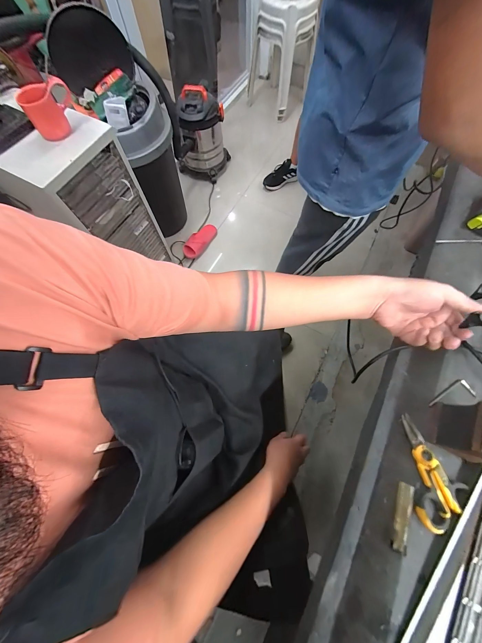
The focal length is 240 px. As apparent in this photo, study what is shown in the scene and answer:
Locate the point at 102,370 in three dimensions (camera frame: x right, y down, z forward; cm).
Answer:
(-13.4, 4.7, 23.1)

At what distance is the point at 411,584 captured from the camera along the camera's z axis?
0.994ft

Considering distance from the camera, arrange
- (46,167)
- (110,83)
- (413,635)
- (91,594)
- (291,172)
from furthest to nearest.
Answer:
(291,172) > (110,83) > (46,167) > (413,635) > (91,594)

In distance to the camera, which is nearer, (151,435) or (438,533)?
(151,435)

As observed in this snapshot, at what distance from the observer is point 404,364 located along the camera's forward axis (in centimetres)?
40.4

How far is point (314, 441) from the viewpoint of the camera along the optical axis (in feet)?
3.40

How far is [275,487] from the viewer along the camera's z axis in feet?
1.58

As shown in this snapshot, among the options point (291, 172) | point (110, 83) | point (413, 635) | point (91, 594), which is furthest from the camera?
point (291, 172)

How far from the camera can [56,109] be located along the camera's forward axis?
2.213 feet

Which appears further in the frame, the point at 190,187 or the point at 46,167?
the point at 190,187

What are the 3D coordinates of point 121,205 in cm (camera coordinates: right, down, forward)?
(-44.4, -43.0, 89.1)

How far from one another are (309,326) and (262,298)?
0.93 m

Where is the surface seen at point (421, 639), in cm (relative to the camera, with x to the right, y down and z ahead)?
(21.1, 37.2, 28.1)

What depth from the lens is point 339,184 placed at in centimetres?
51.8

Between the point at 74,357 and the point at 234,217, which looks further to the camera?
the point at 234,217

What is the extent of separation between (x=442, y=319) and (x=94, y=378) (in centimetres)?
46.6

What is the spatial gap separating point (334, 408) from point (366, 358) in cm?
29.1

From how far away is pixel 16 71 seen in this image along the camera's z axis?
67.1cm

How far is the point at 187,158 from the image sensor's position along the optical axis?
57.45 inches

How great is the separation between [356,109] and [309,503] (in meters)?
1.11

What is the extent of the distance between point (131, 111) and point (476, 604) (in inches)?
56.37

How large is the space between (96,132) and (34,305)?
0.82 meters

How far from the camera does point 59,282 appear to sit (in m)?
0.19
